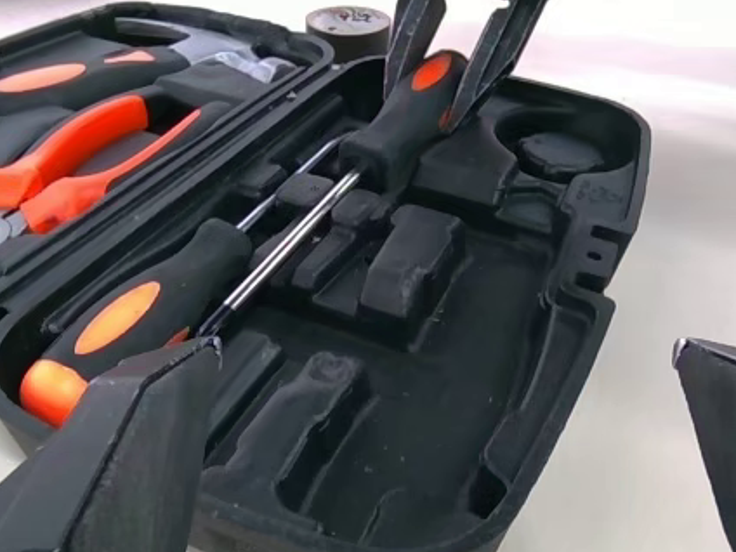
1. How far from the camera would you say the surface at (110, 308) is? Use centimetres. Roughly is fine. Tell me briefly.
Seen from the camera, the surface at (110, 308) lies at a depth of 18 centimetres.
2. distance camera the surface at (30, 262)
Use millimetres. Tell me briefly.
The z-distance from the camera to the surface at (30, 262) is 193 millimetres.
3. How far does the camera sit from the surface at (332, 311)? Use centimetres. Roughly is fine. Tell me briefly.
The camera sees the surface at (332, 311) at a depth of 21 centimetres.
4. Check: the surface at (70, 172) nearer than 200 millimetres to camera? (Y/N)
N.
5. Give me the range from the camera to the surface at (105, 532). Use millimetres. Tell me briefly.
The estimated depth of the surface at (105, 532) from the camera is 64 millimetres.
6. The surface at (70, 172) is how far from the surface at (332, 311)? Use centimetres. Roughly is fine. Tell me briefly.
Measured in 3D, the distance from the surface at (332, 311) to the surface at (70, 172) is 12 centimetres.
